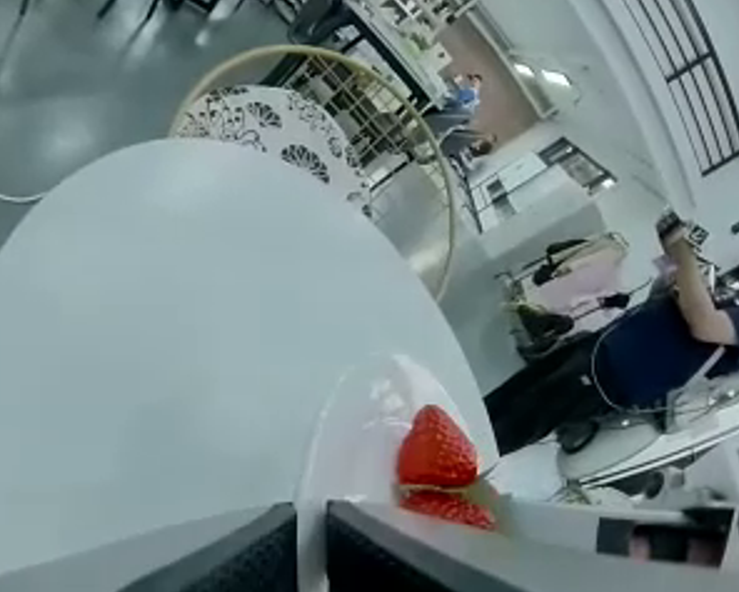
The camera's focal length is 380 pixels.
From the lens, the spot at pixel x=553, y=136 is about 5263 mm away.
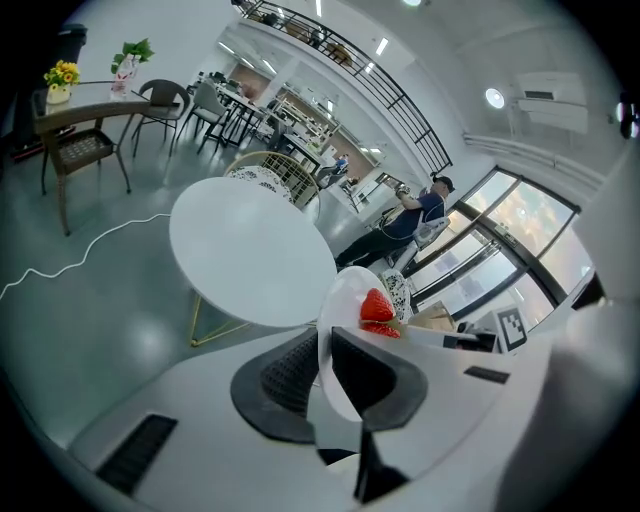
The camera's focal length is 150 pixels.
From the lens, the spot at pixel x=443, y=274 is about 2822 mm away.
